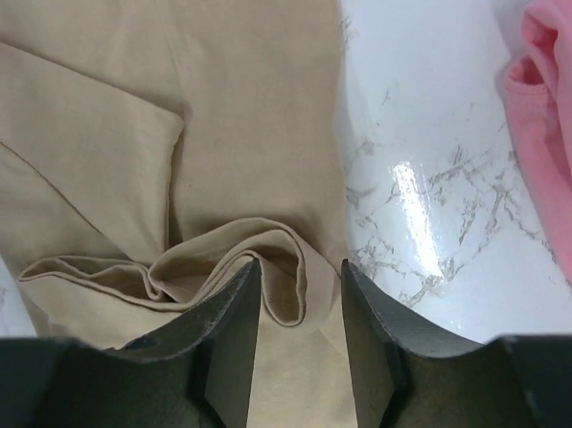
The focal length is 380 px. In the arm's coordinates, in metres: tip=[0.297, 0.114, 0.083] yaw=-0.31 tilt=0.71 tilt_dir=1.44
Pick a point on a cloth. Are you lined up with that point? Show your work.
Cloth: at (559, 88)
Going straight down, the gripper lands at: (317, 239)
Offset right in the picture ~ 0.111 m
Offset up in the picture ~ 0.074 m
Picture right, in the arm's axes = (cos(yaw), sin(yaw)) = (cos(-0.31), sin(-0.31)) = (0.952, -0.305)
Picture up, in the arm's axes = (-sin(yaw), cos(yaw)) = (0.305, 0.952)
Move = offset right * picture right + offset up * picture up = 0.111 * (0.952, -0.305) + 0.074 * (0.305, 0.952) = (0.128, 0.037) m
New position = tip + move = (0.297, 0.114) + (0.128, 0.037) = (0.425, 0.151) m
Distance to move = sqrt(0.128**2 + 0.037**2) = 0.133 m
Lined up (within 0.02 m)? 0.133 >= 0.02, so no
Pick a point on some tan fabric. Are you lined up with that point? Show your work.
Tan fabric: at (169, 156)
Going straight down, the gripper lands at: (317, 239)
Offset right in the picture ~ -0.080 m
Offset up in the picture ~ 0.046 m
Picture right, in the arm's axes = (cos(yaw), sin(yaw)) = (cos(-0.31), sin(-0.31)) = (0.952, -0.305)
Picture up, in the arm's axes = (-sin(yaw), cos(yaw)) = (0.305, 0.952)
Move = offset right * picture right + offset up * picture up = -0.080 * (0.952, -0.305) + 0.046 * (0.305, 0.952) = (-0.062, 0.068) m
New position = tip + move = (0.297, 0.114) + (-0.062, 0.068) = (0.235, 0.182) m
Distance to move = sqrt((-0.062)**2 + 0.068**2) = 0.092 m
Lined up (within 0.02 m)? 0.092 >= 0.02, so no
